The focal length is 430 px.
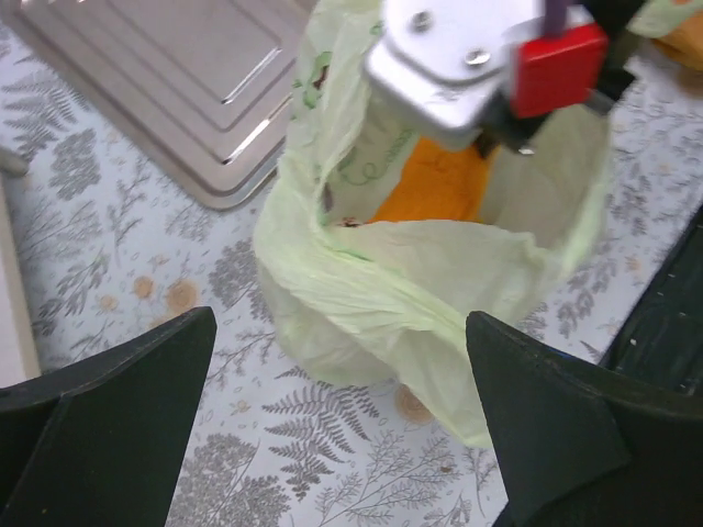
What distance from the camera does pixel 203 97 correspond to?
1.400 feet

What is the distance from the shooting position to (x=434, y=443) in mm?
383

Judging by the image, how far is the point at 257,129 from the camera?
1.381 ft

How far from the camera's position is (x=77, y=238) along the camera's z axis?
1.370 feet

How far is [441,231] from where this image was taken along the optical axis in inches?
8.54

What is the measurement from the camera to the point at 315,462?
38.5 centimetres

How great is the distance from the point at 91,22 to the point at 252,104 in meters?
0.20

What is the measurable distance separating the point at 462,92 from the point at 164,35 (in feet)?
1.40

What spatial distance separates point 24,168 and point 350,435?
411 millimetres

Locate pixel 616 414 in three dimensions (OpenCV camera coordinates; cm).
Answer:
(4.4, 2.3, 6.8)

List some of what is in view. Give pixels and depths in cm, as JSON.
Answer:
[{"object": "pale green bag", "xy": [374, 286], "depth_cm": 21.5}, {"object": "metal tray", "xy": [187, 88], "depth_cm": 42.8}]

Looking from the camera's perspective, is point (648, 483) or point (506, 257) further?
point (506, 257)

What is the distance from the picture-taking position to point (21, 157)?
0.43 meters

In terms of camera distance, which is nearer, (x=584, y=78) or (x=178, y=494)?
(x=584, y=78)

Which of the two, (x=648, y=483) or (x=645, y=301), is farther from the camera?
(x=645, y=301)

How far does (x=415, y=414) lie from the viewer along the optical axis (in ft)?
1.27

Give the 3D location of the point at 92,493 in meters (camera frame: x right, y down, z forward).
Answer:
(-0.046, 0.042, 0.079)

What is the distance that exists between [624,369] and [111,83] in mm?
564
